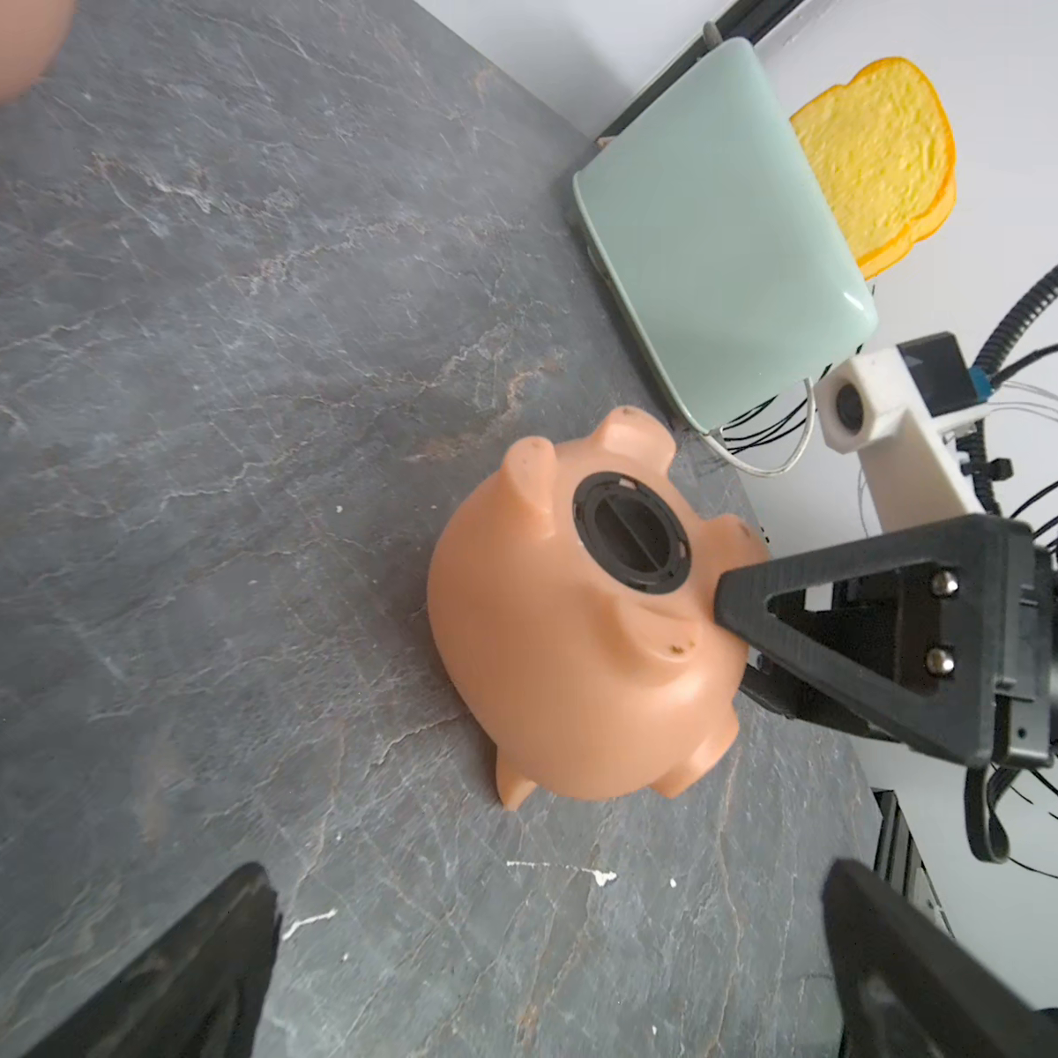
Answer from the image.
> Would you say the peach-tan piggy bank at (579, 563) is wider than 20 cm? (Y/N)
N.
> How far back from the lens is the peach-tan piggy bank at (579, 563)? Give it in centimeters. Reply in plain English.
The distance from the camera to the peach-tan piggy bank at (579, 563) comes out to 16.9 cm.
